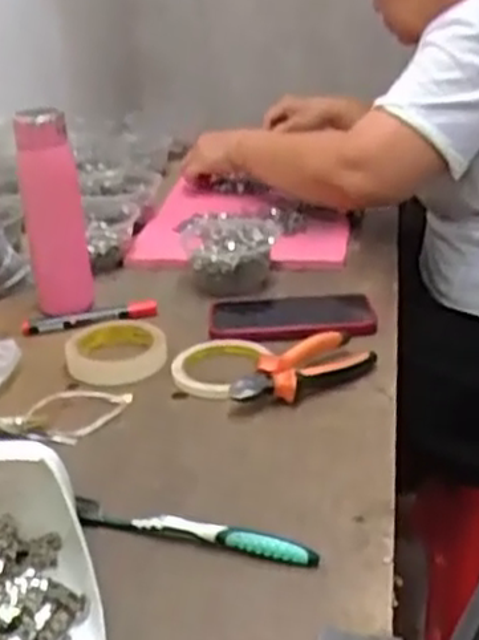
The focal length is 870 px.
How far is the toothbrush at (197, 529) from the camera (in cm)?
60.0
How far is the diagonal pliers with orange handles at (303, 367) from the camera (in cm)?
78.4
